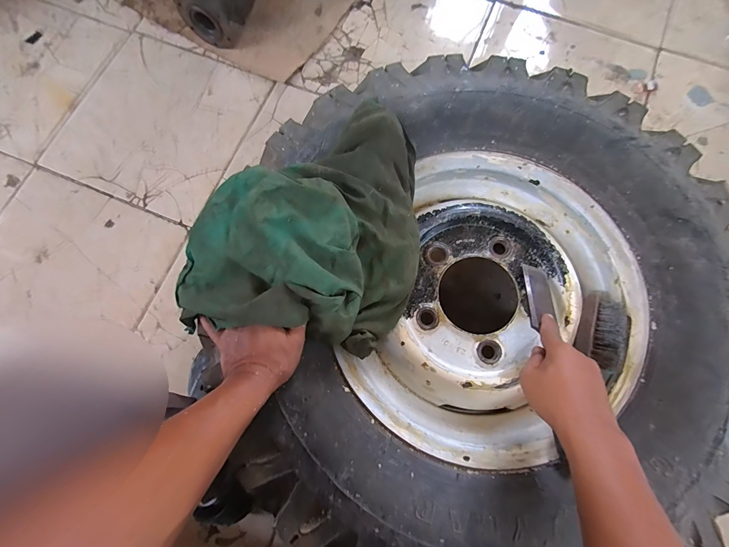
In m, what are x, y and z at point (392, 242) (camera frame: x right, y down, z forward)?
(0.037, -0.041, 0.425)

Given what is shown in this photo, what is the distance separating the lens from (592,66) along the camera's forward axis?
747 millimetres

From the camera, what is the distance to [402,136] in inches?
17.96

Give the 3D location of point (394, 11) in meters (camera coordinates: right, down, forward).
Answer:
(0.076, -0.654, 0.805)

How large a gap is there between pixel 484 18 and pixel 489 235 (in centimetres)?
64.2

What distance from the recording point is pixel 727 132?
0.70 m

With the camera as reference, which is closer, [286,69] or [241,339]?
[241,339]

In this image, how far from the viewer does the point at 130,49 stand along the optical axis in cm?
78.7

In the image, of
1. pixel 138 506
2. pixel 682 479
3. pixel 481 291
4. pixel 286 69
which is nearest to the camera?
pixel 138 506

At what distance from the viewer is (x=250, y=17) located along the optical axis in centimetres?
78.2

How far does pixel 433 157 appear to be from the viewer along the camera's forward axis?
50.0 centimetres

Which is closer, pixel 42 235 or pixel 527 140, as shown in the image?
pixel 527 140

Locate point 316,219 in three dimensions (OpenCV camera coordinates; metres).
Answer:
(-0.058, -0.065, 0.388)

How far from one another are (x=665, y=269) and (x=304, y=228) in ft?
1.59

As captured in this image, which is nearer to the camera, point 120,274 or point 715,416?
point 715,416

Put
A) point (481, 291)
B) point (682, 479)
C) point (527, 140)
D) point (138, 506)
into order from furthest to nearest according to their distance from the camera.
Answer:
point (481, 291)
point (527, 140)
point (682, 479)
point (138, 506)

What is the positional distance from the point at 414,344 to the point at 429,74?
0.42 metres

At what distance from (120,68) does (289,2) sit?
44.1 cm

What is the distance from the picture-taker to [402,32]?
78.7 cm

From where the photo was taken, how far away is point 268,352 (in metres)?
0.36

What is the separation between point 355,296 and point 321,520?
0.26 m

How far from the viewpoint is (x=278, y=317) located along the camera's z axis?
0.37 metres

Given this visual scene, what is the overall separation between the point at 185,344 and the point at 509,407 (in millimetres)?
572
